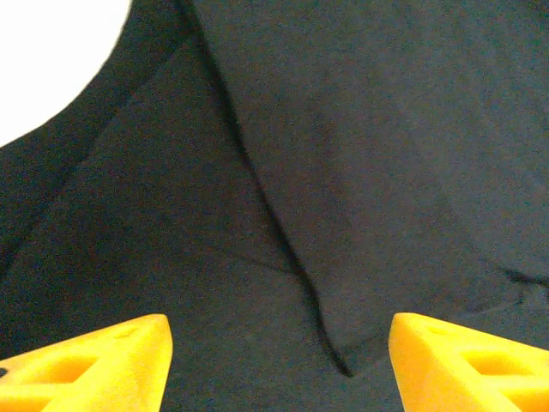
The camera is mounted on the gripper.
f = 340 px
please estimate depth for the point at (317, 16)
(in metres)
About 0.157 metres
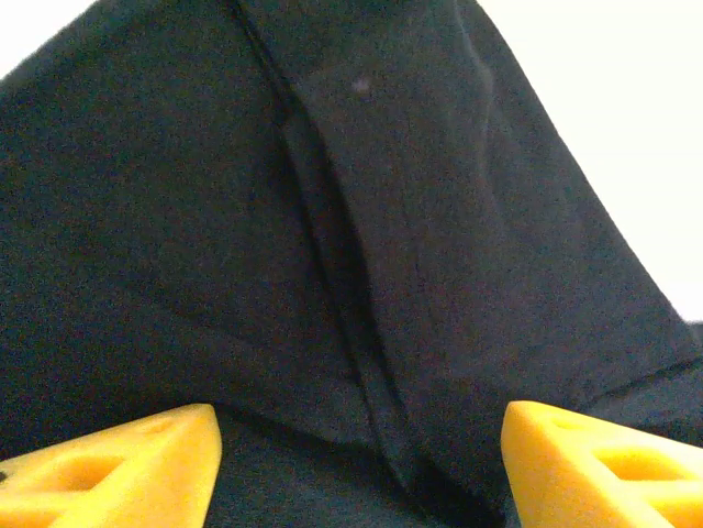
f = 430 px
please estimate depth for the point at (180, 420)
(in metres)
About 0.082 metres
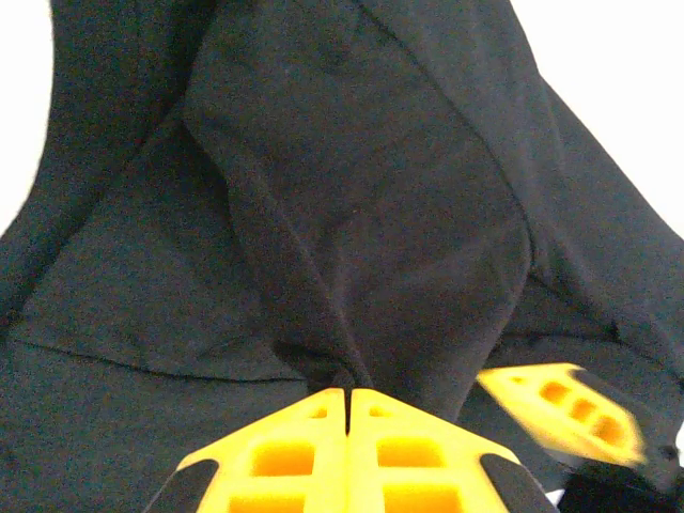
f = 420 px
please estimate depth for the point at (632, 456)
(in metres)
About 0.161 metres
